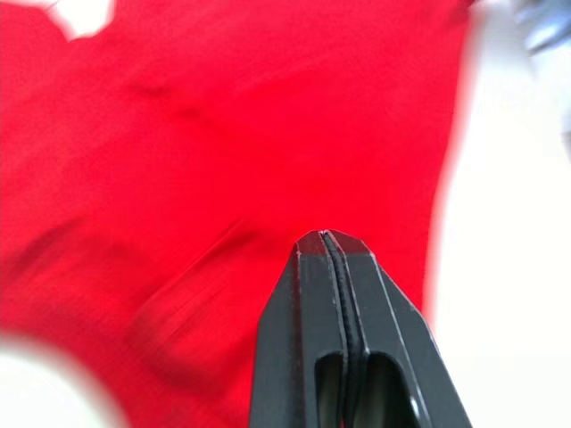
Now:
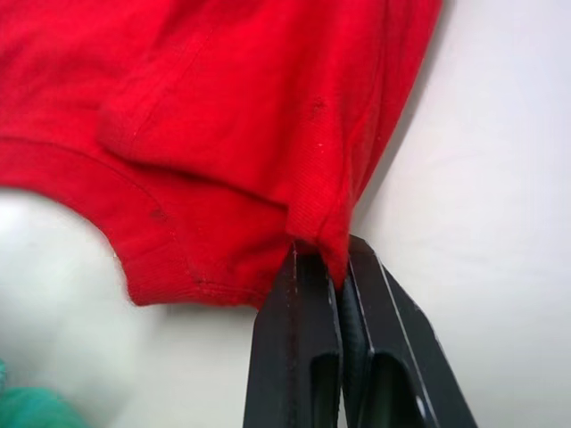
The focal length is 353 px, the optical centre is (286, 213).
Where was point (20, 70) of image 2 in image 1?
[43, 226]
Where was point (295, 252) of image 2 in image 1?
on the gripper
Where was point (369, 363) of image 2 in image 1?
on the gripper
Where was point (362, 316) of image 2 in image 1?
on the gripper
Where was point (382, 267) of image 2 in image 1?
on the gripper
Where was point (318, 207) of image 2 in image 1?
out of view
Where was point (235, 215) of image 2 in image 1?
out of view
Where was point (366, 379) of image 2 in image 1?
on the gripper
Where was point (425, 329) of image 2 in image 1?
on the gripper
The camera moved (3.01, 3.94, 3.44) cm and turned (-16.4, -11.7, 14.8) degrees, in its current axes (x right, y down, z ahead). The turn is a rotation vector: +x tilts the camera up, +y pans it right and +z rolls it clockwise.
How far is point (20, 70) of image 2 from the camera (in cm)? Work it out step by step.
Match in image 1: (43, 226)
Lens distortion: small
Corrected for the turn = (43, 226) rotated by (16.4, 11.7, -14.8) degrees = (133, 176)
Parallax in x = 133 - 20 = 113 px
Pixels from centre = 133 - 286 = -153 px
Depth = (focal length · move right - pixels from centre · move ahead) / parallax = (353 · 3.01 - (-153) · 3.44) / 113 = (1062.53 - (-526.32)) / 113 = 1588.85 / 113 = 14.1 cm
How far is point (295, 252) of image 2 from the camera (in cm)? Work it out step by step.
Match in image 1: it moves with the camera, so can't triangulate
Estimated depth ≈ 7.0 cm
